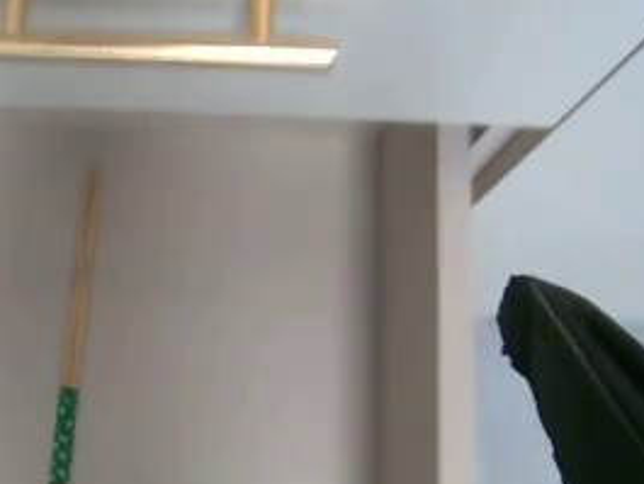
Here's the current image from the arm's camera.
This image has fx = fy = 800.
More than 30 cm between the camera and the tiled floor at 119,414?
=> No tiled floor in view
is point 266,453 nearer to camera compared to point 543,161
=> No
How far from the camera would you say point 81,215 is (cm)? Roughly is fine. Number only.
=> 58
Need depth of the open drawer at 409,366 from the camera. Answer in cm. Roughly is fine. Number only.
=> 52
